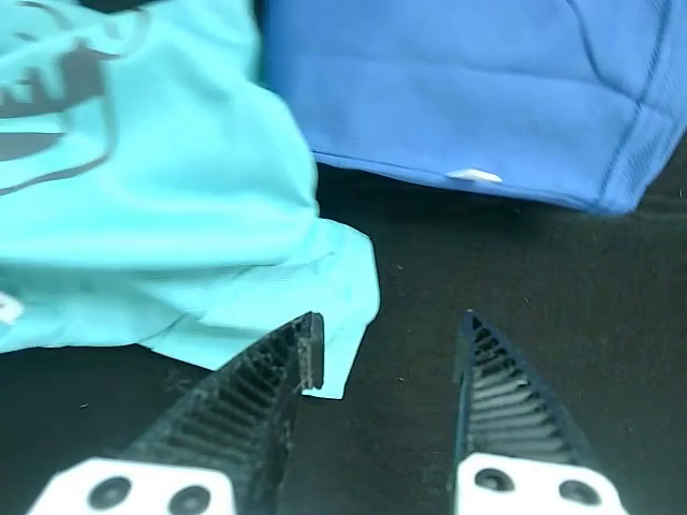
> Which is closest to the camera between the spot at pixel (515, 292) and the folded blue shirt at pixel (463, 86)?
the folded blue shirt at pixel (463, 86)
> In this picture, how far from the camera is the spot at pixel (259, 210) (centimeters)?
20.2 centimeters
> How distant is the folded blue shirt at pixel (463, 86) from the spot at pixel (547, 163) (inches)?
2.0 inches
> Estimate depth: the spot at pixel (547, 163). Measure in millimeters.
213 millimeters
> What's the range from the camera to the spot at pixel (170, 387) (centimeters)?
26.5 centimeters
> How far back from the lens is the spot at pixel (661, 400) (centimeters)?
29.3 centimeters
